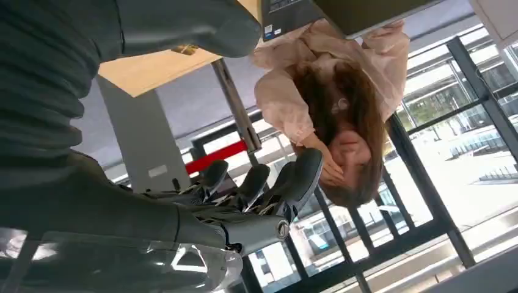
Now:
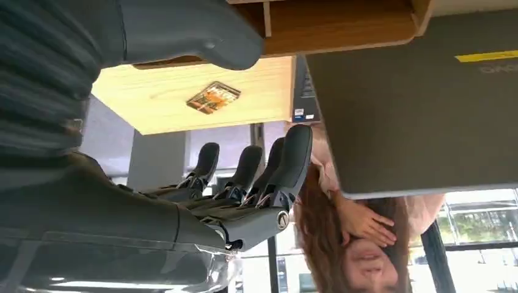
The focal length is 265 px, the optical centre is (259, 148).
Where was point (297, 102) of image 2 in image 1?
[265, 18]
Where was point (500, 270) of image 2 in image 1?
[453, 141]
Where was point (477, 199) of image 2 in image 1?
[425, 85]
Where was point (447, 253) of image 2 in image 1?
[410, 137]
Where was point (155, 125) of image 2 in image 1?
[143, 81]
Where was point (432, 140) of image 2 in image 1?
out of view
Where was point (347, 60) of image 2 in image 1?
out of view
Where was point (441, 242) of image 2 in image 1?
[404, 129]
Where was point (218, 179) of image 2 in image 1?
[193, 142]
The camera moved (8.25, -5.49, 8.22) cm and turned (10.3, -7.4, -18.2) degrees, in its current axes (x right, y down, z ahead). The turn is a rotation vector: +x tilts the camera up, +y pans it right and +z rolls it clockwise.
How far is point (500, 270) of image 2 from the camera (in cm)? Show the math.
In image 1: (453, 141)
Lens distortion: small
Corrected for the turn = (453, 141) rotated by (-10.3, 7.4, 18.2) degrees = (502, 267)
Shift in y = 267 - 270 = -3 px, too small to triangulate
Depth by eye: about 304.5 cm
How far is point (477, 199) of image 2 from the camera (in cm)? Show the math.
In image 1: (425, 85)
Lens distortion: small
Corrected for the turn = (425, 85) rotated by (-10.3, 7.4, 18.2) degrees = (480, 194)
Shift in y = 194 - 199 = -5 px, too small to triangulate
Depth by eye: about 332.6 cm
